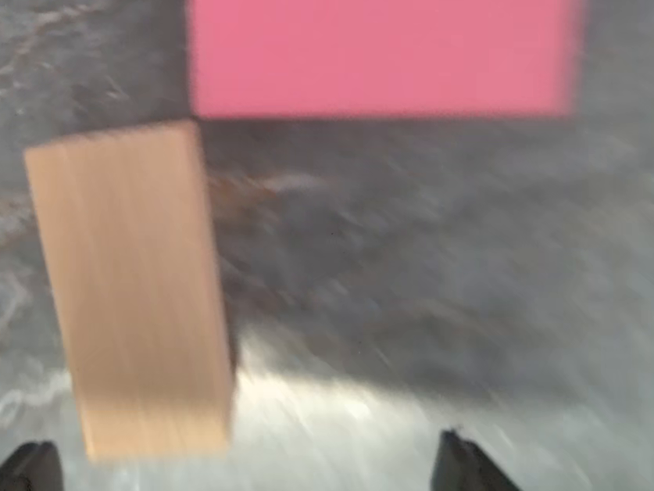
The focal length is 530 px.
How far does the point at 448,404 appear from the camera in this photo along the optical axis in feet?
0.403

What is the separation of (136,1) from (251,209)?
0.044 meters

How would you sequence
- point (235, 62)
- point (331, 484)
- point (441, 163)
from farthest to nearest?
point (331, 484) → point (441, 163) → point (235, 62)

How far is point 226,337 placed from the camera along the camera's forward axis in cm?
11.4

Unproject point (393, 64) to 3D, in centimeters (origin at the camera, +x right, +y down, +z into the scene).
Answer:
(1.0, -2.8, 8.6)

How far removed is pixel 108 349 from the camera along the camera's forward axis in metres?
0.097

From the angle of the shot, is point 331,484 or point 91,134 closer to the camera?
point 91,134

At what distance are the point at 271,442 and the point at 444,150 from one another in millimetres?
70

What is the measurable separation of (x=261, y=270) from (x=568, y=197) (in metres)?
0.061

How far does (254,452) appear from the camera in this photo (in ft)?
0.403

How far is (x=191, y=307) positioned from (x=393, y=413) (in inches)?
2.03

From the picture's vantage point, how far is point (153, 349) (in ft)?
0.321

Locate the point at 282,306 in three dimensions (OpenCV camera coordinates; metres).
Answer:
(-0.010, 0.011, 0.113)

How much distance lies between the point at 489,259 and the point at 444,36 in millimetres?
46

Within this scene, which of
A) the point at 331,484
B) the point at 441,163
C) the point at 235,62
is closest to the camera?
the point at 235,62

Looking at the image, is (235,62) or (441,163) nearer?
(235,62)

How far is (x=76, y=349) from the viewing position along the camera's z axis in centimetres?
9.6

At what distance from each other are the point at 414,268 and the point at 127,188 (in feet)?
0.193

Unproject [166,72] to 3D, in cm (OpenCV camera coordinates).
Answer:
(-3.1, -3.1, 9.6)

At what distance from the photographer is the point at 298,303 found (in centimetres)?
11.3

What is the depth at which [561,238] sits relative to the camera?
11.3 centimetres

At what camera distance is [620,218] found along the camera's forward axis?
113 mm

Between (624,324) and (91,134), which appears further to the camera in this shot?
(624,324)
